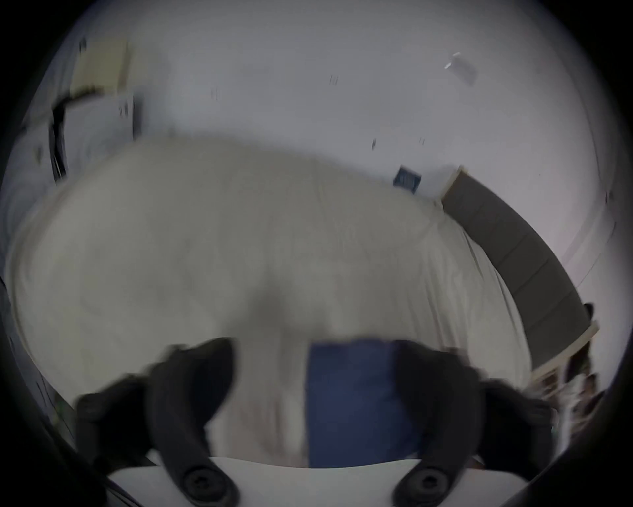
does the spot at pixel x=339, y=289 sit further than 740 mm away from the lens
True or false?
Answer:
false
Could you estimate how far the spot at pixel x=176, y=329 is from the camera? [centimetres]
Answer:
17.2 cm from the camera.
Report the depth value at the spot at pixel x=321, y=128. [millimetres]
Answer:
Close to 886 mm.
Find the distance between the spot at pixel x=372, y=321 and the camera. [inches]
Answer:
Roughly 11.1 in.
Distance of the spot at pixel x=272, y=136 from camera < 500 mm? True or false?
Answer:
false
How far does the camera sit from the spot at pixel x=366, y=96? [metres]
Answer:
Close to 0.743 m.
